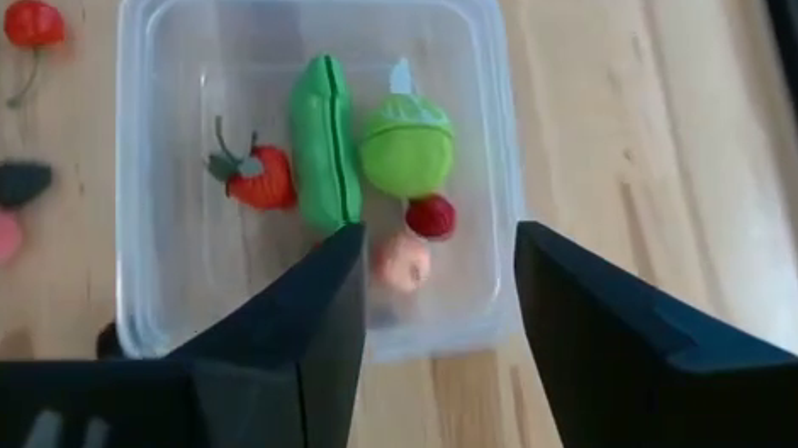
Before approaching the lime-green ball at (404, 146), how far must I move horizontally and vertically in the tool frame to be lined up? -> Left by 0.008 m / down by 0.035 m
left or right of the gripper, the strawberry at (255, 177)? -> Left
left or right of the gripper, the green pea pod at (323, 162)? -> Left
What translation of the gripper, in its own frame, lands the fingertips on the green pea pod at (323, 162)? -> Left by 0.047 m / down by 0.043 m / forward by 0.152 m
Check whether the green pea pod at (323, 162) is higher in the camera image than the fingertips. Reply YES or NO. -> YES
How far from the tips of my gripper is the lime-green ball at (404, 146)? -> Around 0.157 m
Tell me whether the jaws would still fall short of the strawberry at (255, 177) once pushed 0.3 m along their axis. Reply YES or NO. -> NO
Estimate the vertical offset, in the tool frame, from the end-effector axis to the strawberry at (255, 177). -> Down by 0.047 m
